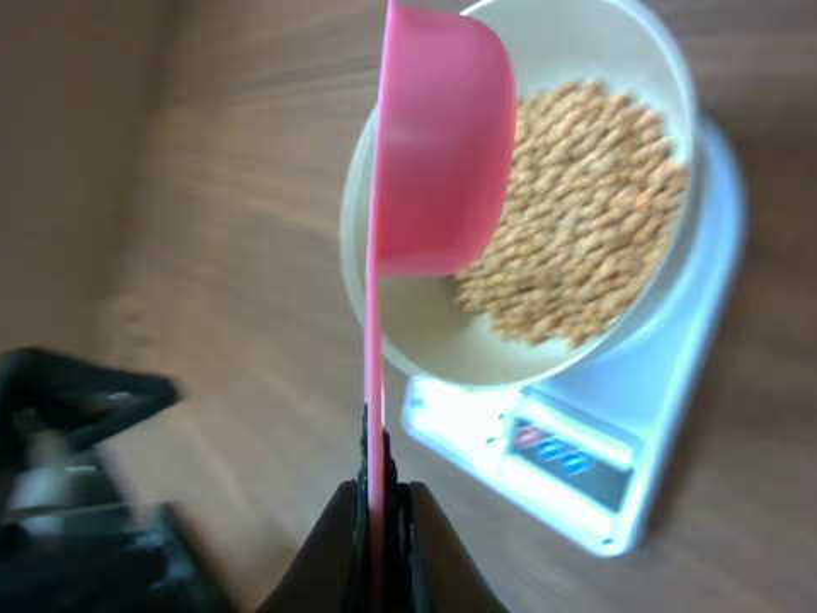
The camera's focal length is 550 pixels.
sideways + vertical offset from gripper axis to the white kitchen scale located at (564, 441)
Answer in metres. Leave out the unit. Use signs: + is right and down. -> [+0.089, +0.106]
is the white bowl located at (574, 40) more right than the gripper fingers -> yes
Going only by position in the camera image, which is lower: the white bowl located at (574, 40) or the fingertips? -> the fingertips
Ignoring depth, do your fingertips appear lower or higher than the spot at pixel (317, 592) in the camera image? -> higher
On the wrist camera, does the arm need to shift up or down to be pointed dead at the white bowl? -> up
